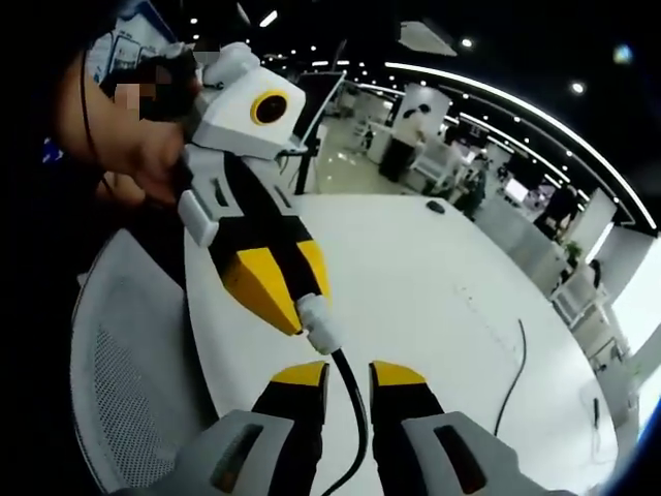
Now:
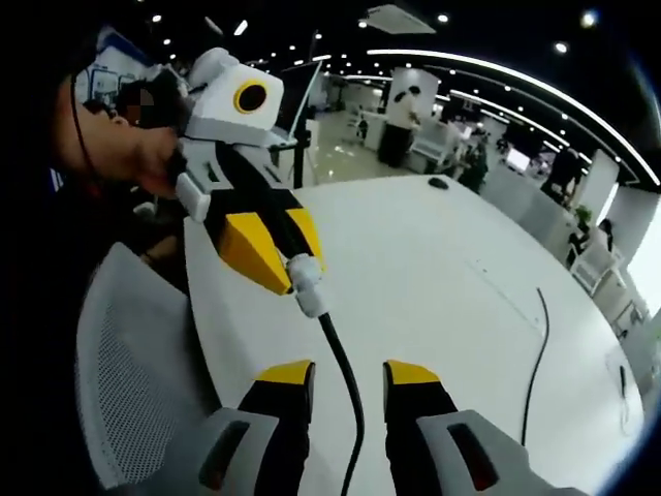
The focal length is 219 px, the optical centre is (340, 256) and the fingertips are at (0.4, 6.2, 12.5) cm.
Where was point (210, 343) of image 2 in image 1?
[205, 344]
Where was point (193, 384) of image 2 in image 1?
[186, 384]
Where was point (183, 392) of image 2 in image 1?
[176, 391]
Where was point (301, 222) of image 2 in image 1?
[311, 258]
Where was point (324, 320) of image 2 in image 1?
[336, 354]
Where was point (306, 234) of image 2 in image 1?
[315, 271]
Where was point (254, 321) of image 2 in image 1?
[249, 327]
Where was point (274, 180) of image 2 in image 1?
[284, 204]
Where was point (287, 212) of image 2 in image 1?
[298, 246]
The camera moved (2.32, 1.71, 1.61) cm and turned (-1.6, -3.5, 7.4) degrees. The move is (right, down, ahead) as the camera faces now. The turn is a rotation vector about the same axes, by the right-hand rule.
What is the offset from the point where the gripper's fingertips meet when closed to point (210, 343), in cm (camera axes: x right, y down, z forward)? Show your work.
In image 1: (205, 344)
Lens distortion: noticeable, but triangulation still works here
Without the rotation = (205, 344) rotated by (1.6, 3.5, -7.4) degrees = (236, 349)
Disparity in x = 236 - 210 = 26 px
Pixels from centre = 236 - 340 = -104 px
Depth = (focal length × move right - pixels from centre × move ahead) / disparity = (219 × 2.32 - (-104) × 1.61) / 26 = (508.08 - (-167.44)) / 26 = 675.52 / 26 = 26.0 cm
Right of the camera ≈ -19.0 cm
Down from the camera ≈ 12.7 cm
Offset = (right, down, depth) - fingertips = (-19.0, 12.7, 26.0) - (0.4, 6.2, 12.5) = (-19.4, 6.5, 13.5) cm
Between the fingers? no
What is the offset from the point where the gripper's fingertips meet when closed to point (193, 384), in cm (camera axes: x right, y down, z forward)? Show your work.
In image 1: (186, 384)
Lens distortion: too large to triangulate
Estimated depth ≈ 20.2 cm
Right of the camera ≈ -19.3 cm
Down from the camera ≈ 16.9 cm
Offset = (right, down, depth) - fingertips = (-19.3, 16.9, 20.2) - (0.4, 6.2, 12.5) = (-19.7, 10.7, 7.7) cm
Between the fingers? no
